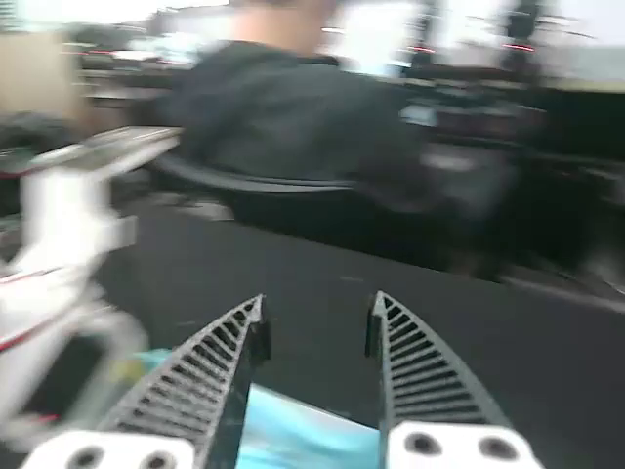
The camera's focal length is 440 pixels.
Quick one: depth of the surface at (x=611, y=35)?
1) 54 inches
2) 117 inches

1

Okay, the surface at (x=528, y=374) versus the surface at (x=201, y=283): which one's closer to the camera?
1) the surface at (x=201, y=283)
2) the surface at (x=528, y=374)

2

What distance separates the surface at (x=558, y=395) from the surface at (x=370, y=450)?
1) 6 inches
2) 22 inches
3) 9 inches
4) 14 inches

1

Need to know the nearer one: the surface at (x=575, y=106) or the surface at (x=370, y=450).
1) the surface at (x=575, y=106)
2) the surface at (x=370, y=450)

2

Is the gap between the camera and the surface at (x=312, y=415) smaller than 9 inches?
1) Yes
2) No

2

